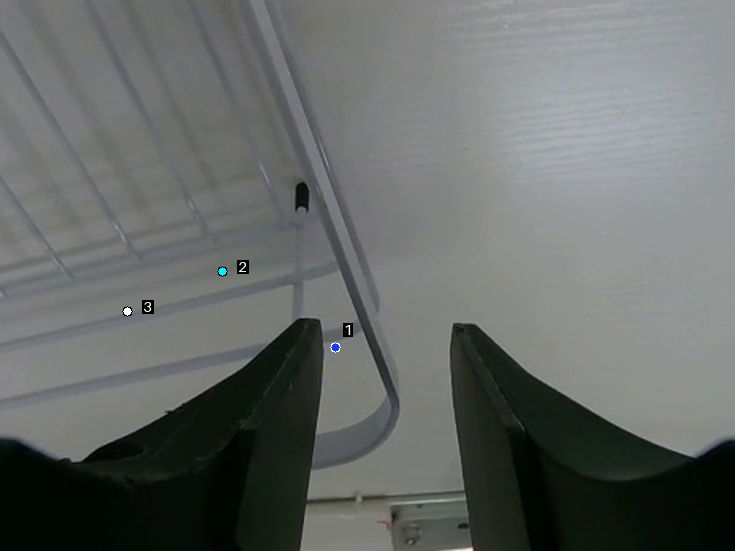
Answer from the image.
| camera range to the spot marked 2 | 26.7 cm |
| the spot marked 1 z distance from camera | 29.3 cm |
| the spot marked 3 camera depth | 28.2 cm |
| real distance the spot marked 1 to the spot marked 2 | 6.4 cm |
